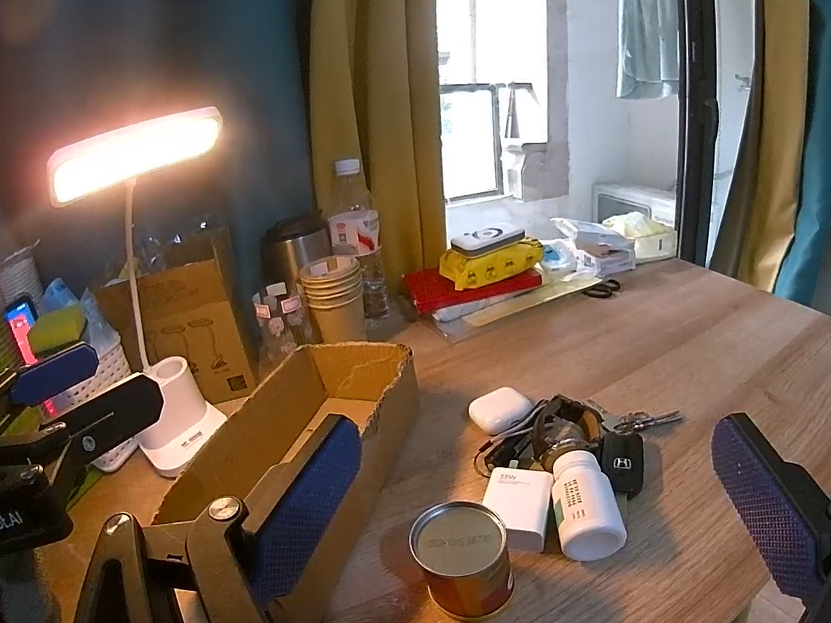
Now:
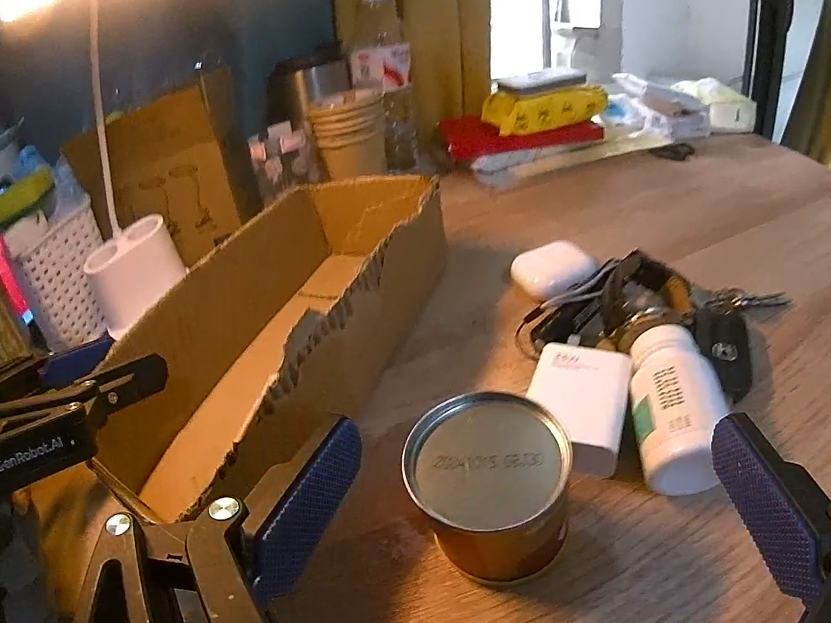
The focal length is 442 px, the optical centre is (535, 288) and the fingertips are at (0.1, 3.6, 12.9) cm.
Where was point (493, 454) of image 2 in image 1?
[462, 537]
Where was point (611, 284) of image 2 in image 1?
[538, 422]
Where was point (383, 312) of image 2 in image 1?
[380, 451]
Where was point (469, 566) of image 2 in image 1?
[452, 607]
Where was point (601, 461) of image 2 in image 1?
[534, 541]
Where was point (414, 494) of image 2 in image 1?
[418, 559]
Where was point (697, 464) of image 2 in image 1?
[595, 539]
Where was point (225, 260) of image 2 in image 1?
[253, 407]
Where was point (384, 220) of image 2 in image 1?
[370, 376]
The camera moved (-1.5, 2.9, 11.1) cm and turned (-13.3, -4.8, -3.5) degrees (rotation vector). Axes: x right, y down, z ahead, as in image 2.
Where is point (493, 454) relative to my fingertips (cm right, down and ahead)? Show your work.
Match in image 1: (462, 537)
Lens distortion: too large to triangulate
Estimated depth ≈ 13.6 cm
Right of the camera ≈ -1.4 cm
Down from the camera ≈ 5.4 cm
Offset = (right, down, depth) − fingertips = (-1.4, 5.4, 13.6) − (0.1, 3.6, 12.9) = (-1.5, 1.8, 0.7) cm
If I closed now, would that point be between the fingertips? no
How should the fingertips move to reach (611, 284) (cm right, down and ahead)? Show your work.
Match in image 1: (538, 422)
Lens distortion: small
Without the rotation = (538, 422) rotated by (13.3, 4.8, 3.5) degrees = (570, 317)
Disparity in x = 570 − 611 = -41 px
Pixels from centre = 570 − 535 = 35 px
Depth = (focal length × move right − pixels from centre × move ahead) / disparity = (442 × (-1.5) − 35 × 11.1) / (-41) = (-663 − 388.5) / (-41) = -1051.5 / (-41) = 25.6 cm
Right of the camera = (x − centre x) × depth / focal length = (611 − 535) × 25.6 / 442 = 4.4 cm
Down from the camera = (y − centre y) × depth / focal length = (284 − 288) × 25.6 / 442 = -0.2 cm
Offset = (right, down, depth) − fingertips = (4.4, -0.2, 25.6) − (0.1, 3.6, 12.9) = (4.3, -3.8, 12.7) cm
If I closed now, would that point be between the fingertips? no
